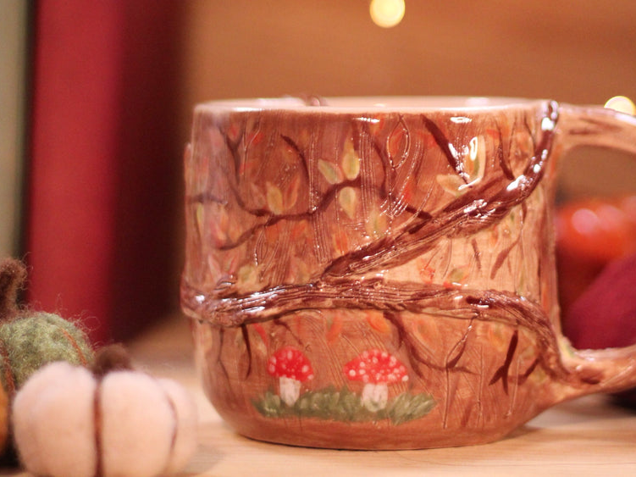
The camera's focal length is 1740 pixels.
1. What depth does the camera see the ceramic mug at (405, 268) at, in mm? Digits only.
407
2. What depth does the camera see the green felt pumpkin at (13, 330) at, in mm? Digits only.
406
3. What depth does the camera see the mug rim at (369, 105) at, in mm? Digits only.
451
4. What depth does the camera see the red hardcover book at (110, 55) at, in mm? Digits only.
521
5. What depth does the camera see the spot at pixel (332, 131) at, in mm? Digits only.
409
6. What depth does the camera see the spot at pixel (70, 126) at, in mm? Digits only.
518
